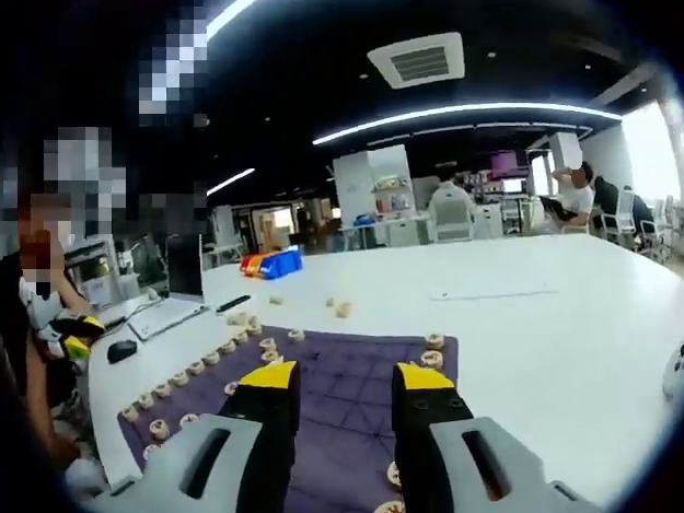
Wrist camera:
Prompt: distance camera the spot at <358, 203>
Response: 5.44 m

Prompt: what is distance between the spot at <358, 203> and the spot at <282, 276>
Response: 4.77 m

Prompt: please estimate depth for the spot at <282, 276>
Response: 0.90 m

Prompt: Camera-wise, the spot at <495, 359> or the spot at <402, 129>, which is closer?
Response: the spot at <495, 359>

